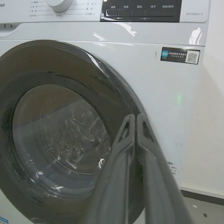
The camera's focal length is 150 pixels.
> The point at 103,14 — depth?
12.0 inches.
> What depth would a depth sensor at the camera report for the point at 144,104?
12.0 inches.
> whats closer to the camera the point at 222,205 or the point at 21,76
The point at 21,76.
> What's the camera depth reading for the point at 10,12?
15.4 inches.
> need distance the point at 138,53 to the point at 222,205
38.2 inches.
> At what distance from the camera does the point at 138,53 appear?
11.4 inches.
